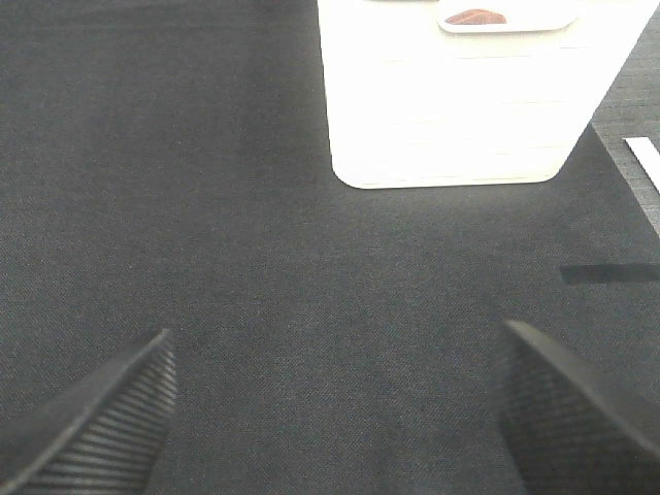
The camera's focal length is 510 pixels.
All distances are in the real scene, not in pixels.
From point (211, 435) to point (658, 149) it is 50.1 cm.
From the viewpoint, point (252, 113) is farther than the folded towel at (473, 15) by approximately 22.0 cm.
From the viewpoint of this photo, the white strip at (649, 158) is 52.3 cm away.
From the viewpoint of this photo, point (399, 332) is 39.5 cm away.
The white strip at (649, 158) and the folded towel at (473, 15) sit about 30.4 cm from each other.
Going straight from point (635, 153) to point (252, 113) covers 39.7 cm.
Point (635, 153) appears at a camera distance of 52.8 cm.
